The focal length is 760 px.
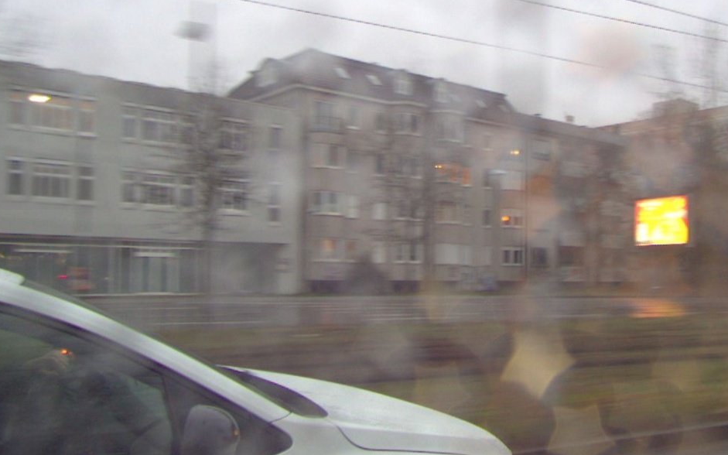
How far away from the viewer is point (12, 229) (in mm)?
37387

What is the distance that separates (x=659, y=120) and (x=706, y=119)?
1604 inches

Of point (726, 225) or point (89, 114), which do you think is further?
point (726, 225)

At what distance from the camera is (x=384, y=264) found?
53.0 metres

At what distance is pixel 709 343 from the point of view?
12.7m

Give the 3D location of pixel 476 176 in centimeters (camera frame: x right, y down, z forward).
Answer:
(879, -375, 5907)

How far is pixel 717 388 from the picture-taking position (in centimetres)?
737

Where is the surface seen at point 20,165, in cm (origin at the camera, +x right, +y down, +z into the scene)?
(-1659, -289, 3739)

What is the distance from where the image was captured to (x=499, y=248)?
2354 inches

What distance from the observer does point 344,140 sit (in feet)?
169

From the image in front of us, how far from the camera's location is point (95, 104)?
39647mm

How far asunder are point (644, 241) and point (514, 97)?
38.9 meters

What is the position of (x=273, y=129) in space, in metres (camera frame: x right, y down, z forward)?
(-5.93, -6.15, 50.56)

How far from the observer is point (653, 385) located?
762 centimetres

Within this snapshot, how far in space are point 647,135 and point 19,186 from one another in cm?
4468

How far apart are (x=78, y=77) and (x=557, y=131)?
40.4 metres

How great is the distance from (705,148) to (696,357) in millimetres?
13039

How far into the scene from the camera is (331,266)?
49.1 metres

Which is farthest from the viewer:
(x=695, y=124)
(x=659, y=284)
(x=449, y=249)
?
(x=449, y=249)

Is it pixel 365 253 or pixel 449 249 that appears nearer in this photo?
pixel 365 253

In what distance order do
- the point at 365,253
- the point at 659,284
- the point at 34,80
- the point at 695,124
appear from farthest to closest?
1. the point at 365,253
2. the point at 659,284
3. the point at 34,80
4. the point at 695,124

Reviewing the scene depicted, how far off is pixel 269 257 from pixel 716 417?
41.4 m

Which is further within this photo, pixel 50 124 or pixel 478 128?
pixel 478 128
